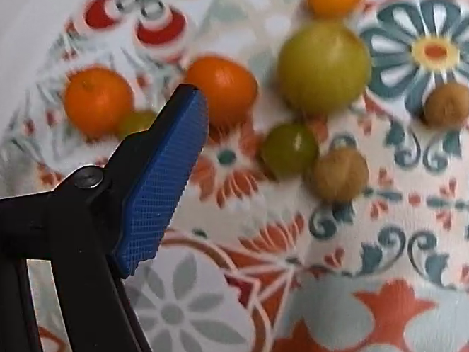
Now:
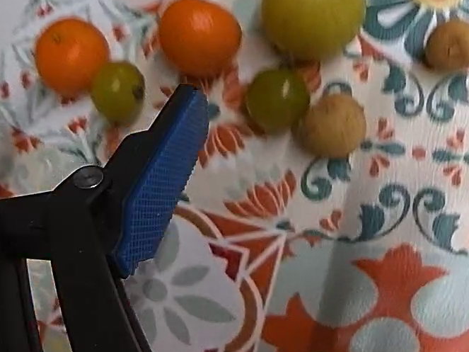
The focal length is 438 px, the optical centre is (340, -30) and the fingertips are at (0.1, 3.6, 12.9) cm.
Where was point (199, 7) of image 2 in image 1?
[219, 64]
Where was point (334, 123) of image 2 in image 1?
[340, 172]
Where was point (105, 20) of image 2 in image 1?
[129, 69]
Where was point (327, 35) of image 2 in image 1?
[335, 92]
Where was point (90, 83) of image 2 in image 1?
[116, 128]
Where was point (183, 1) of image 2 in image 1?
[205, 58]
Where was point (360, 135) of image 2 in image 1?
[362, 183]
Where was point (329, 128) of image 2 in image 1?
[335, 176]
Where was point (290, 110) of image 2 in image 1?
[301, 160]
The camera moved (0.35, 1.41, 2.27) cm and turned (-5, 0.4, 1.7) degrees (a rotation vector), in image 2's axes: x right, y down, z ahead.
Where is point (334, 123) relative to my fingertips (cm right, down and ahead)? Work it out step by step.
Match in image 1: (340, 172)
Lens distortion: too large to triangulate
Depth ≈ 16.7 cm
Right of the camera ≈ -0.2 cm
Down from the camera ≈ 6.1 cm
From the fingertips = (right, down, depth) - fingertips = (-0.2, 6.1, 16.7) - (0.1, 3.6, 12.9) = (-0.3, 2.5, 3.8) cm
Between the fingers? no
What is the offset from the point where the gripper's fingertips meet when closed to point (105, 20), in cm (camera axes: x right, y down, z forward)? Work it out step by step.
Match in image 1: (129, 69)
Lens distortion: too large to triangulate
Depth ≈ 22.4 cm
Right of the camera ≈ -13.5 cm
Down from the camera ≈ 2.9 cm
From the fingertips = (right, down, depth) - fingertips = (-13.5, 2.9, 22.4) - (0.1, 3.6, 12.9) = (-13.6, -0.7, 9.5) cm
Between the fingers? no
